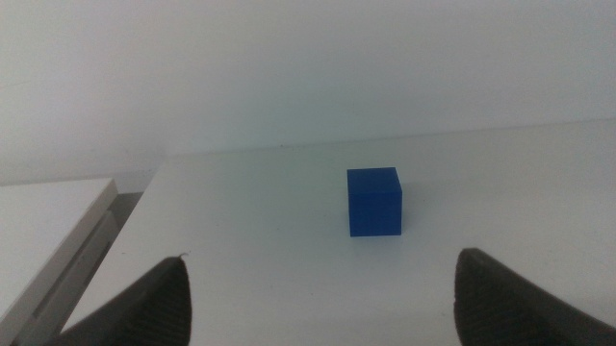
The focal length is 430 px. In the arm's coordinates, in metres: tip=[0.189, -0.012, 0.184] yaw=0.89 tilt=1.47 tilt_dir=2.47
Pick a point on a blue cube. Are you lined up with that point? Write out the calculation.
Blue cube: pixel (374, 203)
Spot straight below the gripper: below the image
Offset right in the image ≈ 0.049 m
Offset up in the image ≈ 0.254 m
Image right, in the arm's axes = (cos(yaw), sin(yaw)) = (cos(0.89), sin(0.89)) = (0.629, 0.777)
Image up, in the arm's axes = (-sin(yaw), cos(yaw)) = (-0.777, 0.629)
Move = offset right * image right + offset up * image up = 0.049 * (0.629, 0.777) + 0.254 * (-0.777, 0.629) = (-0.167, 0.198) m
Goal = tip + move = (0.189, -0.012) + (-0.167, 0.198) = (0.022, 0.186) m
Distance to move = sqrt((-0.167)^2 + 0.198^2) = 0.259 m
Lined up (within 0.02 m)? 0.259 >= 0.02, so no
